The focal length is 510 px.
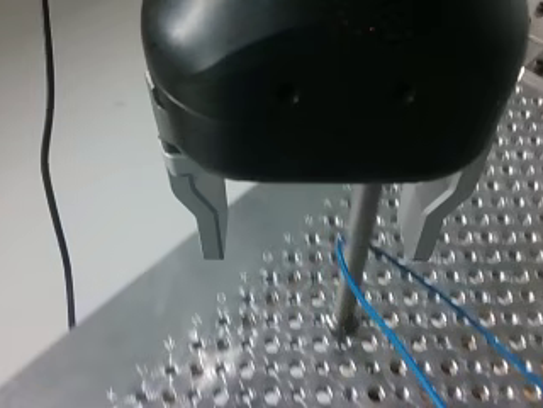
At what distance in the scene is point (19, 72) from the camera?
46.5 cm

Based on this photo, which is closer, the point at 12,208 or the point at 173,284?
the point at 173,284

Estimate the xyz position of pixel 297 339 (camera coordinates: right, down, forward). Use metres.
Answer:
(0.015, 0.079, 0.299)

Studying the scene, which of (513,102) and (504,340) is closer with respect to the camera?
(504,340)

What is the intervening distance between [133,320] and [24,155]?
0.179 metres

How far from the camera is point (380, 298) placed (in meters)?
0.314

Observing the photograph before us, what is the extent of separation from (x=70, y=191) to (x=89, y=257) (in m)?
0.062

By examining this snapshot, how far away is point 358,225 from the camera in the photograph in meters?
0.223

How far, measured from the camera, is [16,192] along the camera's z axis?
0.381 m

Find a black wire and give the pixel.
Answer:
(46, 174)

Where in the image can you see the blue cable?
(387, 332)

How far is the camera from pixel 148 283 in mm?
324

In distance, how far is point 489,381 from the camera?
0.923 ft

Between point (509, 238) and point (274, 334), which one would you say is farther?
point (509, 238)

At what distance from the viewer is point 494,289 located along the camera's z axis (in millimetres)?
315

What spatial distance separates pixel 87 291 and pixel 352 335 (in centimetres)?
16.9

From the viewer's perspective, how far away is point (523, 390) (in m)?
0.279

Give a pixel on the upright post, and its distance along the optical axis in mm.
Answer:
(355,255), 240 mm

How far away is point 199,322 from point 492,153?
0.801 feet

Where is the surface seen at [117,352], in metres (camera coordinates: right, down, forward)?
(-0.089, 0.086, 0.297)
